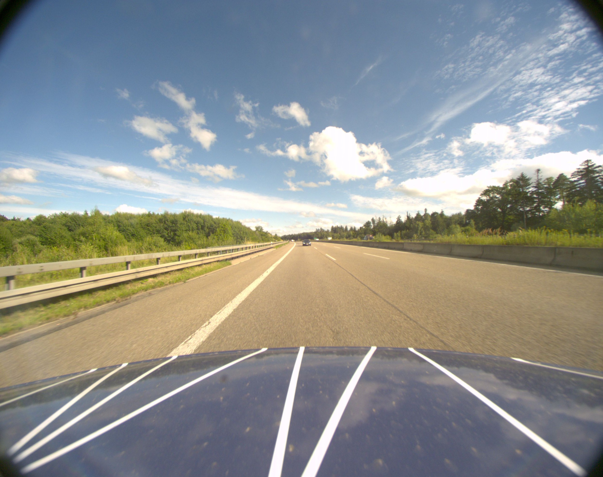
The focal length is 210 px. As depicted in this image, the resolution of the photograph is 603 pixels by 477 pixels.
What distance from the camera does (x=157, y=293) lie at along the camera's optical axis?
705cm

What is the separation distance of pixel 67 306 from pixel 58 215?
103198 millimetres

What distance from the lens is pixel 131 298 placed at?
6221 millimetres

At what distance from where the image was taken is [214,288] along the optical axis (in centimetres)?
750

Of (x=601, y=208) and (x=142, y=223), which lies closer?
(x=601, y=208)

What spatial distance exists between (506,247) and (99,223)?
53.9 meters

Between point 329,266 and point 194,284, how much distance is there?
6936 mm

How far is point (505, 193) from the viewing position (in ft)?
233

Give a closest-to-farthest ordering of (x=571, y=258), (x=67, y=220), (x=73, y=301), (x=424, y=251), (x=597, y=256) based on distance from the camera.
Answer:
(x=73, y=301) < (x=597, y=256) < (x=571, y=258) < (x=424, y=251) < (x=67, y=220)

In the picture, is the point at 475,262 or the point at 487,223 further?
the point at 487,223

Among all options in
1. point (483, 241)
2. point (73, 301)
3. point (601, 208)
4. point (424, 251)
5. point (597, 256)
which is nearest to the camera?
point (73, 301)

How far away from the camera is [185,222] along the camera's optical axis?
73.1 meters

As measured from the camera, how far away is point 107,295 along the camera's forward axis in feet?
20.0

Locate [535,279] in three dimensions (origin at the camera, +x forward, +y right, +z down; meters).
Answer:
(7.17, 7.87, 1.32)

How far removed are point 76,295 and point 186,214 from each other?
266ft

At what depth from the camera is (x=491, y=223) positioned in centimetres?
7707

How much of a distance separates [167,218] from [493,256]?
8393cm

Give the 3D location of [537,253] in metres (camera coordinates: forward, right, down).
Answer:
(9.69, 10.74, 0.58)

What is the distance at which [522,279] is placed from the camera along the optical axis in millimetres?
7334

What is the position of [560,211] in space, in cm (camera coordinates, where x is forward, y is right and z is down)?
(2980, 3630, -409)

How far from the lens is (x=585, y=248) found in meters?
8.46

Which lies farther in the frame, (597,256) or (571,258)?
(571,258)

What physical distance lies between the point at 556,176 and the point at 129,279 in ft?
347
